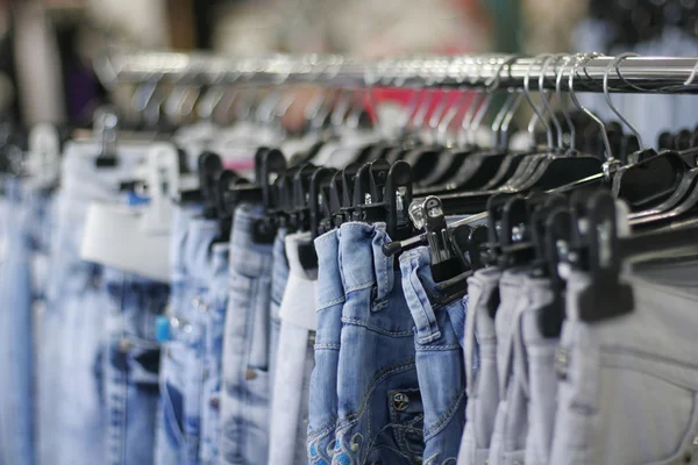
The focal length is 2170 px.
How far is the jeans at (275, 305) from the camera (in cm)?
206.7
